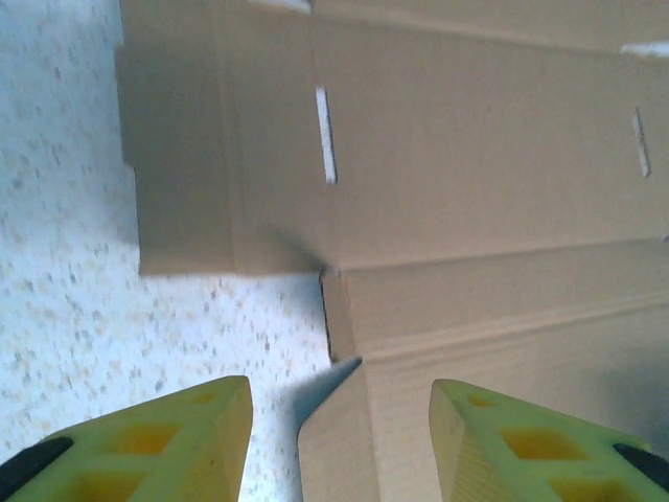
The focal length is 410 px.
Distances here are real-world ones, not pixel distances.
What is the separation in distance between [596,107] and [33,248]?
15.32 inches

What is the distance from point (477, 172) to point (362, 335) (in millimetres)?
135

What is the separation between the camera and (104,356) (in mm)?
186

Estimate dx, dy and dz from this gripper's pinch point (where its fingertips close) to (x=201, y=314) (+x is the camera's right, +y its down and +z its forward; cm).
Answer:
(-6.8, -0.2, 10.9)

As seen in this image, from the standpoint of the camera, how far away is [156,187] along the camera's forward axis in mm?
204

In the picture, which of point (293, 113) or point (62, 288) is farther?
point (293, 113)

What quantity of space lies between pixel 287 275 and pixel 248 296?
24 mm

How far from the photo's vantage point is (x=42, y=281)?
0.182 metres

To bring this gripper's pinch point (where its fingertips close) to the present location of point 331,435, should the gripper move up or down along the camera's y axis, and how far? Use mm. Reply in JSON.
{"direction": "down", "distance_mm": 63}

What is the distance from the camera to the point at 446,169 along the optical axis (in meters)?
0.264

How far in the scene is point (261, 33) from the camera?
0.235m

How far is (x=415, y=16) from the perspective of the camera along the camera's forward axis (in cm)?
27.4

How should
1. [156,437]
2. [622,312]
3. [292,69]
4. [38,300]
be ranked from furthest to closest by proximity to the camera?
[622,312], [292,69], [38,300], [156,437]

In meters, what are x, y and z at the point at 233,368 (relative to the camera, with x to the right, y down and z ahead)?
(-0.051, 0.059, 0.204)

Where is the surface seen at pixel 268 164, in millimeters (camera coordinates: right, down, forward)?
(-37, -47, 225)

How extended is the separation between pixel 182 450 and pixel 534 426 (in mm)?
58

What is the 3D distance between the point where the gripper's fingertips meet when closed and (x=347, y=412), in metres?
0.135

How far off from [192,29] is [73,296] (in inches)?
6.02

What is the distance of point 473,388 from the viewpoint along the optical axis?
0.083 metres

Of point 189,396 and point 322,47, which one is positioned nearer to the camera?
point 189,396

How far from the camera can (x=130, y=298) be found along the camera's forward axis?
0.193 m

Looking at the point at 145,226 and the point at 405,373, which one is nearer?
the point at 145,226

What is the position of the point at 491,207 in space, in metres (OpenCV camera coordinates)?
(0.105, -0.029, 0.272)

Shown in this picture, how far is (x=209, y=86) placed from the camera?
22.0cm

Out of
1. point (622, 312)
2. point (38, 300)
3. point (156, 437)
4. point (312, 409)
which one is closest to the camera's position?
point (156, 437)

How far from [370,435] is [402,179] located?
150 millimetres

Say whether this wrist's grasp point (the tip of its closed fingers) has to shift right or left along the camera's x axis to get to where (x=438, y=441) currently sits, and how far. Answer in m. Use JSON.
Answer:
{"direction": "right", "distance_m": 0.021}
